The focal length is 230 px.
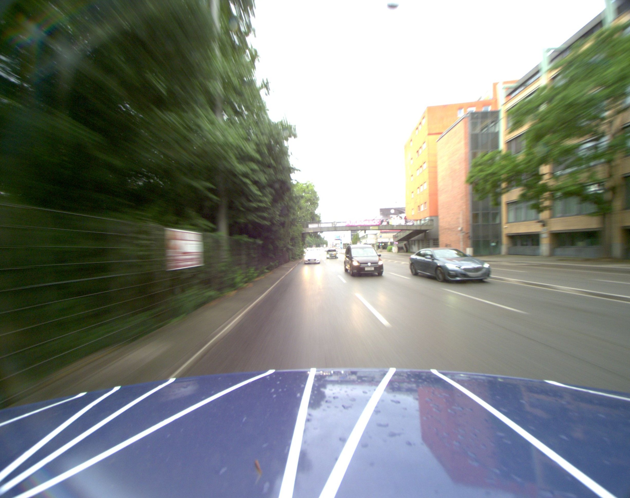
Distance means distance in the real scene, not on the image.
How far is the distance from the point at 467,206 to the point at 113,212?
3726cm

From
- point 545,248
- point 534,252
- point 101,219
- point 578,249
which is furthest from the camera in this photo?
point 534,252

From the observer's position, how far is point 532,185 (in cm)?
1836

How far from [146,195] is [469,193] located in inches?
1453

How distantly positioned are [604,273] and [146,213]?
2027 centimetres

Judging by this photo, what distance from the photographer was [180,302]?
18.4 ft

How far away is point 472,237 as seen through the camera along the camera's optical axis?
31972 millimetres

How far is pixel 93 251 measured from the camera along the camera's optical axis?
14.0 ft

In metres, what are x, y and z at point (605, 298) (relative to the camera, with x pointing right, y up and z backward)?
(8.02, -1.38, -6.49)

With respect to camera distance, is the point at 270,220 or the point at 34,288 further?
the point at 270,220

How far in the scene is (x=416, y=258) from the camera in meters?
11.9

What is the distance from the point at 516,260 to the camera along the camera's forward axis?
23.0 m

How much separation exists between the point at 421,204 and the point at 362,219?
17876 mm

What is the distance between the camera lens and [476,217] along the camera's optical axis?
3499 cm

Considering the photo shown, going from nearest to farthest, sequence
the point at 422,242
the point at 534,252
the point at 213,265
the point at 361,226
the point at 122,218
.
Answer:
the point at 122,218, the point at 213,265, the point at 534,252, the point at 361,226, the point at 422,242

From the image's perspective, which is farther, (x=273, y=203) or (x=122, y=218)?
(x=273, y=203)

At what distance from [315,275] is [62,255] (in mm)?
12228

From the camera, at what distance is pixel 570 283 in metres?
9.27

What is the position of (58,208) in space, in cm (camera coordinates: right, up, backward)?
(-417, 65, -381)

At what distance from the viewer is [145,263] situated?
222 inches

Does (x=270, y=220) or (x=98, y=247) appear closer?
(x=98, y=247)

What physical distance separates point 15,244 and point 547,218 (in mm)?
36801

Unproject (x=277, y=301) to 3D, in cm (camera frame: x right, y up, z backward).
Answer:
(-123, -174, -772)
